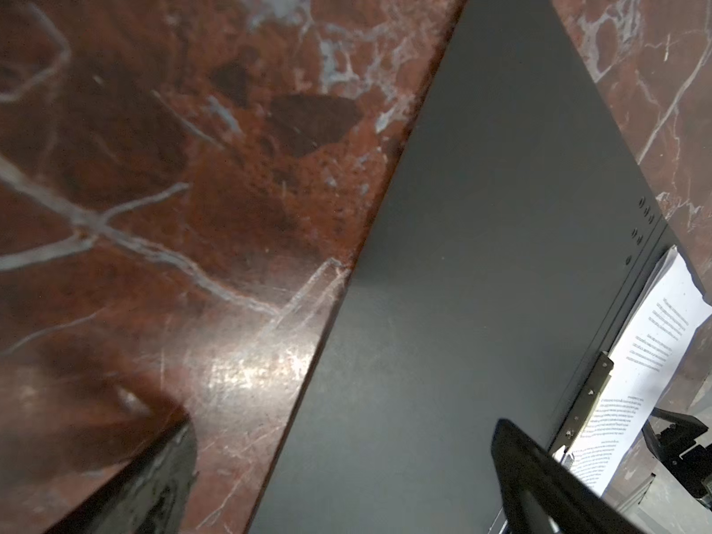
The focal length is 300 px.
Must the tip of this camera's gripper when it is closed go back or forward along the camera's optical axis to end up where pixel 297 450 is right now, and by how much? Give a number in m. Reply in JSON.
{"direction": "forward", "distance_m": 0.026}

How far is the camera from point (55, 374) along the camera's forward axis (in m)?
0.07

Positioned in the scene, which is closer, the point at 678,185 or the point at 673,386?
the point at 678,185

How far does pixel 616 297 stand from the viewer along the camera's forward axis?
0.24 meters

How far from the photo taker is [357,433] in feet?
0.44

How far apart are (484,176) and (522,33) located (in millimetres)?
47

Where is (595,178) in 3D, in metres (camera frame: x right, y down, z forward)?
(0.130, -0.045, 0.167)

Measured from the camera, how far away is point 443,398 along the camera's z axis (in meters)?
0.16

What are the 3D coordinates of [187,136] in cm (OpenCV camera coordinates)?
(-4.0, -2.9, 6.9)

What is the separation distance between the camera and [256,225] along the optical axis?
0.275ft

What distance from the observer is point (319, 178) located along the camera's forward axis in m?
0.09

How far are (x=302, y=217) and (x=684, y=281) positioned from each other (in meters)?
0.40

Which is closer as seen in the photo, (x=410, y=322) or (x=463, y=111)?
(x=463, y=111)

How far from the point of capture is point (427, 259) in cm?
12.2

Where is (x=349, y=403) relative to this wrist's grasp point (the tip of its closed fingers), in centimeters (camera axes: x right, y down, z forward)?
(0.2, 0.3, 3.2)

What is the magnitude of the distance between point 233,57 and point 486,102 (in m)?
0.09

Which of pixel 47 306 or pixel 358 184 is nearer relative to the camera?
pixel 47 306

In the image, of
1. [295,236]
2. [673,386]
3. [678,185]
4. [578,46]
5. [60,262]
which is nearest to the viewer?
[60,262]

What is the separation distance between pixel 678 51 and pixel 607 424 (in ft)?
1.06

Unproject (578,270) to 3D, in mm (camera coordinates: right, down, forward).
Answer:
(138, 2, 191)

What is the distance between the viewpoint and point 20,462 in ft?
0.24

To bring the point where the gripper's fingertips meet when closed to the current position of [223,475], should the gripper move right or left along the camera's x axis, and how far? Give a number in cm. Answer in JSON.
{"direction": "left", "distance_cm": 4.3}

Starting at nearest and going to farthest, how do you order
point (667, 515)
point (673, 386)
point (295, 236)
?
point (295, 236), point (673, 386), point (667, 515)

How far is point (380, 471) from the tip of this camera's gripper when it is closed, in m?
0.08

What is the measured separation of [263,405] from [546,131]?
0.514ft

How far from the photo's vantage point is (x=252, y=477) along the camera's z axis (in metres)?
0.11

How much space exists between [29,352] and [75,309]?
13 mm
